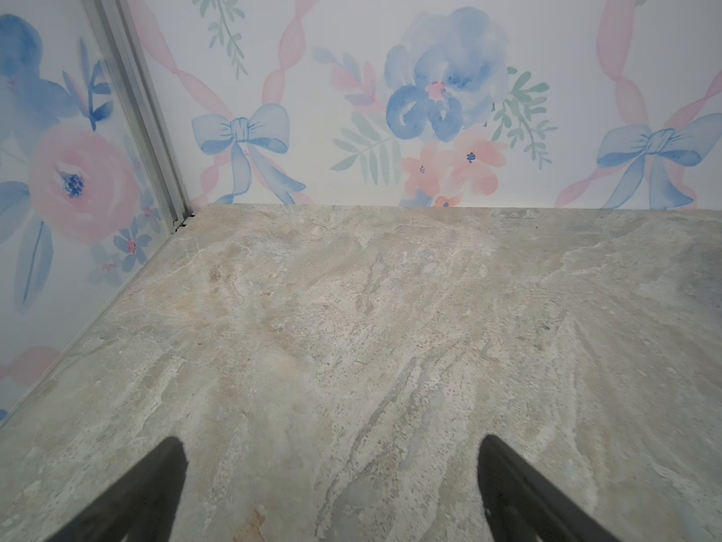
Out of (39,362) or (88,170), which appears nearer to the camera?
(39,362)

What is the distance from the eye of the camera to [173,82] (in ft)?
1.246

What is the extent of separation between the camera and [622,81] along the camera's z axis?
412 millimetres

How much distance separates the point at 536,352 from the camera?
264mm

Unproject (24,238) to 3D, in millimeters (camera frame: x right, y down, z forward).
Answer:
(-308, -28, 248)

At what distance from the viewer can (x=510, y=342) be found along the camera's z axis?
0.271 m

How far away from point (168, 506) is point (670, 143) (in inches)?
25.16

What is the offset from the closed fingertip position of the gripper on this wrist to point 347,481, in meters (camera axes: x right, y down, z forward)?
(0.001, 0.067, 0.089)

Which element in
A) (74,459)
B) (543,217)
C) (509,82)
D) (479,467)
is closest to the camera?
(479,467)

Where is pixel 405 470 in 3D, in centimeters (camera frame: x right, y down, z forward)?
(2.7, 11.5, 18.9)

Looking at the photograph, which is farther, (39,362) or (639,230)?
(639,230)

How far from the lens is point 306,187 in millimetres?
463

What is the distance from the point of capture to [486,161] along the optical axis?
0.457 meters

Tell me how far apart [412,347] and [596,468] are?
13.0cm

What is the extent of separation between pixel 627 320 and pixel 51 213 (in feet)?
1.818

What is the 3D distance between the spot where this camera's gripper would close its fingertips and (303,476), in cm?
11.4

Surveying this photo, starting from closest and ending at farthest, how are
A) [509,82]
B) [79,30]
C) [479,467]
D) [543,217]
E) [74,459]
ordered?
[479,467] < [74,459] < [79,30] < [509,82] < [543,217]

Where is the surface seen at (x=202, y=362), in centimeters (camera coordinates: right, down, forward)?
(-13.3, 7.2, 24.1)

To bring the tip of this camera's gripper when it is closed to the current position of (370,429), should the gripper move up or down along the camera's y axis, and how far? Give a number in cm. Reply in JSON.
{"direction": "down", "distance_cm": 4.9}

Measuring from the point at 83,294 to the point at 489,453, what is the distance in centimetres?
41.0

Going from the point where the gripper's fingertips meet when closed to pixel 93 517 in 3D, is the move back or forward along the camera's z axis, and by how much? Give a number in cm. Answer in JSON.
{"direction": "back", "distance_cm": 3.6}

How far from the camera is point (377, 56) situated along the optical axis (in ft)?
1.249

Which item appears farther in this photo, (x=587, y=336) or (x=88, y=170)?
(x=88, y=170)

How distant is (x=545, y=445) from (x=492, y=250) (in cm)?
21.6

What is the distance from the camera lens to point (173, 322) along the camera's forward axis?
10.76 inches

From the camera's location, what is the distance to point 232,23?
35.3 centimetres

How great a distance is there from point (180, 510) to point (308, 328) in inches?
5.80
